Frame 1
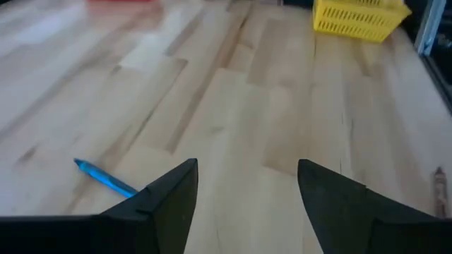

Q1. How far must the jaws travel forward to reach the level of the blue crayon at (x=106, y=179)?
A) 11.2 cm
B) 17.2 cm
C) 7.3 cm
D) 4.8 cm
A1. C

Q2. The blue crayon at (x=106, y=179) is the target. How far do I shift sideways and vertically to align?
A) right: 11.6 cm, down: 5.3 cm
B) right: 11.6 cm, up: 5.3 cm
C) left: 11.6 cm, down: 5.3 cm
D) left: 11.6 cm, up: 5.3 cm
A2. C

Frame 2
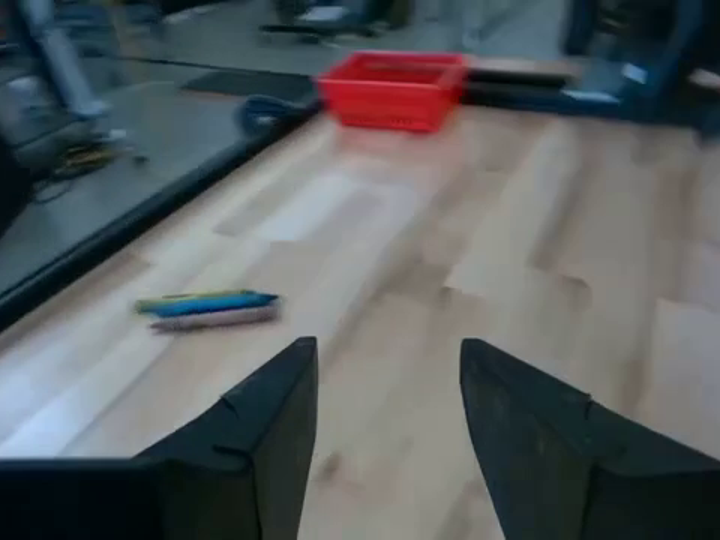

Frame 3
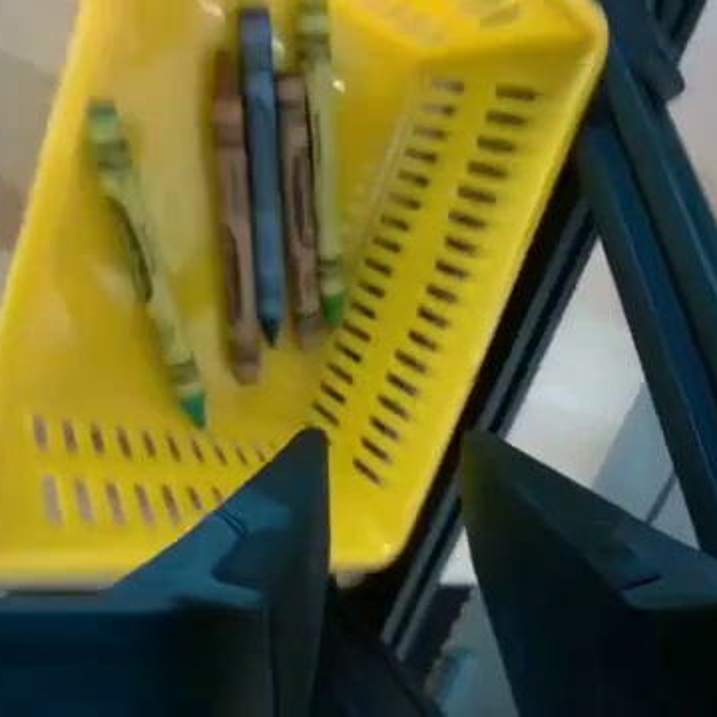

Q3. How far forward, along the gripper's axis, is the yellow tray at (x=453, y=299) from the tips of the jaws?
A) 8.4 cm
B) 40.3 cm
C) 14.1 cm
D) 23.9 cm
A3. A

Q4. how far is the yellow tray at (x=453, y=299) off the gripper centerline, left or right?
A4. right: 1.9 cm

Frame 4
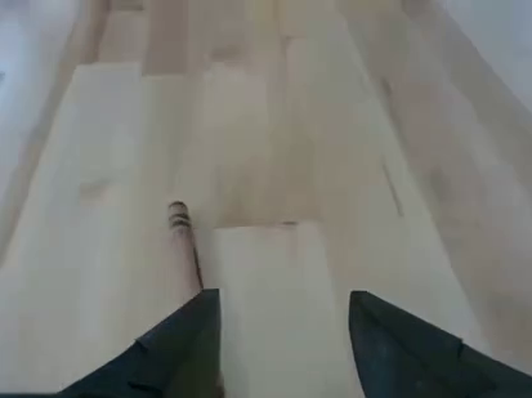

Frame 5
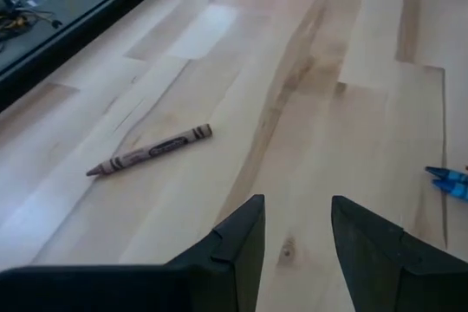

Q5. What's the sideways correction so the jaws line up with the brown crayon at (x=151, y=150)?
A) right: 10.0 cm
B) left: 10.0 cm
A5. B

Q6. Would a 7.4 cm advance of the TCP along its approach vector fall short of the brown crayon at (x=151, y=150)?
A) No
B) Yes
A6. B

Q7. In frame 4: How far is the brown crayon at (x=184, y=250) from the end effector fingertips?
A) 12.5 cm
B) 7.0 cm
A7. B

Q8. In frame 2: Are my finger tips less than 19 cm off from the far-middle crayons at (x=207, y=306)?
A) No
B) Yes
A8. A

